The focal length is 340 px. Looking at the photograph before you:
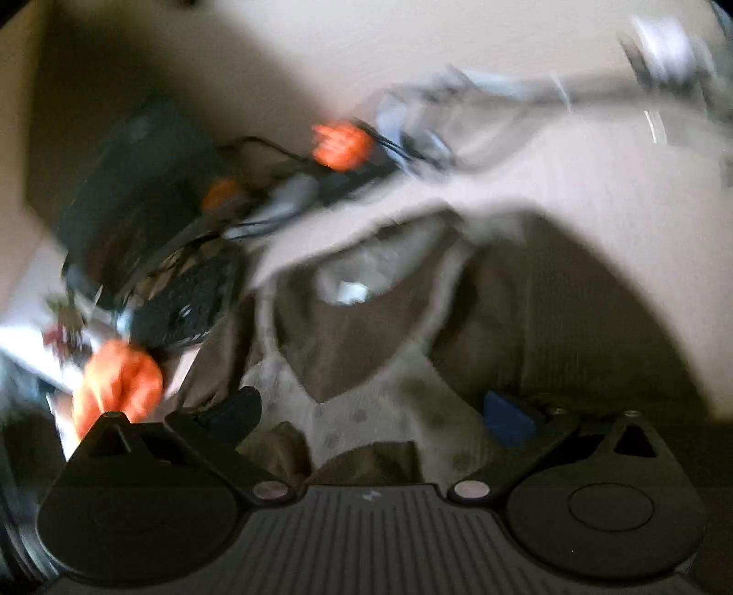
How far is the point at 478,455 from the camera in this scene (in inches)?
5.56

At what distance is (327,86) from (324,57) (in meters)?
0.037

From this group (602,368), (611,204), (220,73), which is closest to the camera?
(602,368)

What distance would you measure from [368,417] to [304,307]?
0.120 m

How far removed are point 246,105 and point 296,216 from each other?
0.540ft

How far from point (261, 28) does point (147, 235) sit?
34.1cm

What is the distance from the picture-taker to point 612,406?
111 mm

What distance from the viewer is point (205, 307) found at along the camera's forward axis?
38.7 centimetres

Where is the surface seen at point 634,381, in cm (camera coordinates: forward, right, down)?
(11.5, 11.6, 3.1)

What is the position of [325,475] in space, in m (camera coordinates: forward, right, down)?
(0.182, -0.027, 0.096)

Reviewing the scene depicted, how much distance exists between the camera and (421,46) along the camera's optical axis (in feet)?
0.799

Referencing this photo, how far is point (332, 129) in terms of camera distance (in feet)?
1.121

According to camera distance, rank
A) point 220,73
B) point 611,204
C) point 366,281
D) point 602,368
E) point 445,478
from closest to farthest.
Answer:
point 602,368, point 445,478, point 611,204, point 366,281, point 220,73

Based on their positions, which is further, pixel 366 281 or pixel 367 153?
pixel 367 153

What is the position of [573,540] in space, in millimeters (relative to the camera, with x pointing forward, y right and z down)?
(40, 34, 38)

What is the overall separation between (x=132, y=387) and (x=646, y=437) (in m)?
0.533

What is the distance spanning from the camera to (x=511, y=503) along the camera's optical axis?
5.1cm

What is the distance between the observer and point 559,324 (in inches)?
6.07

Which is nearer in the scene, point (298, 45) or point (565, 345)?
point (565, 345)

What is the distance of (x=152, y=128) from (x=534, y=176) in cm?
35.8

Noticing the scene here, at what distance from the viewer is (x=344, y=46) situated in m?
0.262

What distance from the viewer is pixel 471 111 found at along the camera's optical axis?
27.8 cm
